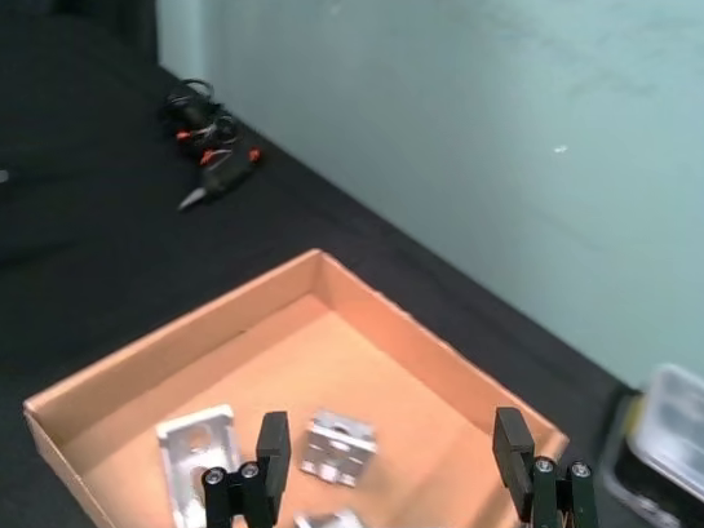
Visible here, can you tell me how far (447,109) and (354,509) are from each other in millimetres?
569

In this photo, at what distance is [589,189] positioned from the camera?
62.0 cm

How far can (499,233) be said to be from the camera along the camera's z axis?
73.0 centimetres

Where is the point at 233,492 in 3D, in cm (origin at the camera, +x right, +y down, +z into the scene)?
(-3.1, 6.0, 13.4)

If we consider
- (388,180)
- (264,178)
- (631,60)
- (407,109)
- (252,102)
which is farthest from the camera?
(252,102)

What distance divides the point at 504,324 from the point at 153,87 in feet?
1.518

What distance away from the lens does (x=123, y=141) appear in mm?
484

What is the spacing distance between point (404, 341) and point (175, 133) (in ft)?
1.084

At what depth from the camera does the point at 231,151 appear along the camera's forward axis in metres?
0.466

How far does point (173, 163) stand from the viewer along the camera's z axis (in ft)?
1.562

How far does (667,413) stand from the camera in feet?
1.041

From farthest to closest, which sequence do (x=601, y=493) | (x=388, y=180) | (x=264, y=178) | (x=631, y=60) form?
(x=388, y=180)
(x=631, y=60)
(x=264, y=178)
(x=601, y=493)

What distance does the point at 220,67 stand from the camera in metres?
1.004

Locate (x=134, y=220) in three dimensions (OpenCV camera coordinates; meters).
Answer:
(-0.174, -0.035, 0.406)

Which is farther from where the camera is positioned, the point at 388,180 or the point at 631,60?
the point at 388,180

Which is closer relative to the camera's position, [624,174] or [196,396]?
[196,396]

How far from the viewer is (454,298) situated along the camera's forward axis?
425 mm

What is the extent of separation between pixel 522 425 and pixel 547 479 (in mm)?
21

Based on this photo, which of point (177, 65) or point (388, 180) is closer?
point (388, 180)

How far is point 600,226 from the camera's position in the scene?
2.066ft

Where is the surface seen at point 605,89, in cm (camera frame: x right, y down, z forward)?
(28.7, -19.8, 56.6)

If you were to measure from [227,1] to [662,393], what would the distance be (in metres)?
0.921

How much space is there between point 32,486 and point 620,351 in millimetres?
672
